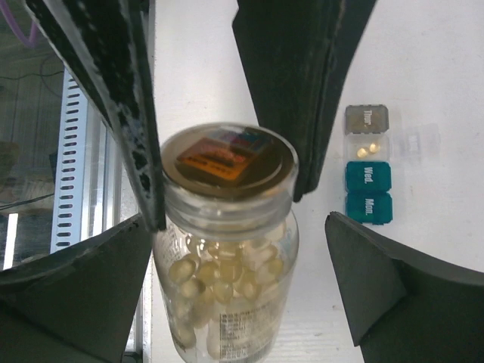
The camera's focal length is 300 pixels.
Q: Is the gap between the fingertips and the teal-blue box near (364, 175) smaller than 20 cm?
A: yes
